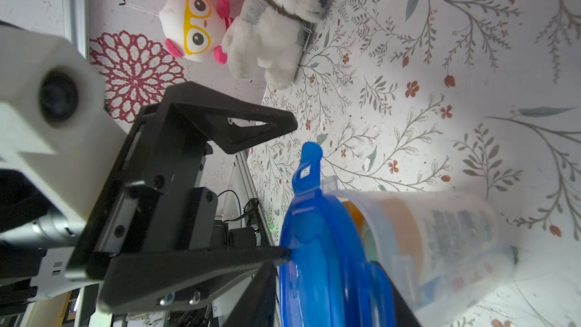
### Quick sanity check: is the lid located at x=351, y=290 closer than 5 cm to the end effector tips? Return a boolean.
True

